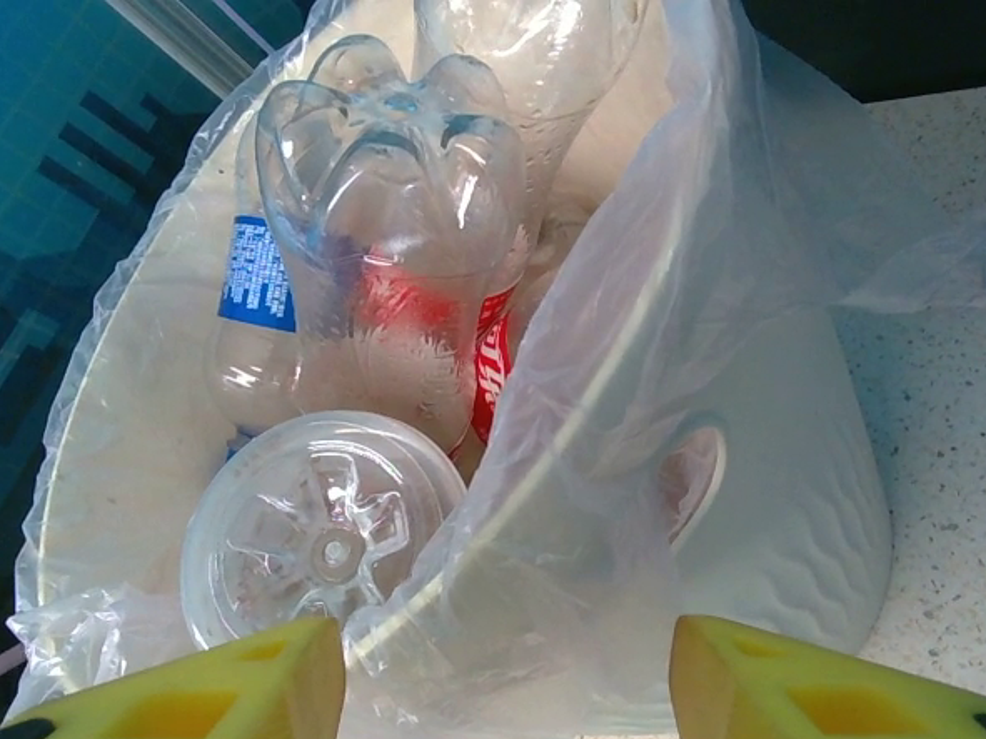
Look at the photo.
For a robot that picked up the white bottle at (254, 351), which way would it carry it to reach the red label at (491, 354), left or right in the frame? right
fingertips short of the red label at (491, 354) after moving the gripper 9.6 cm forward? yes
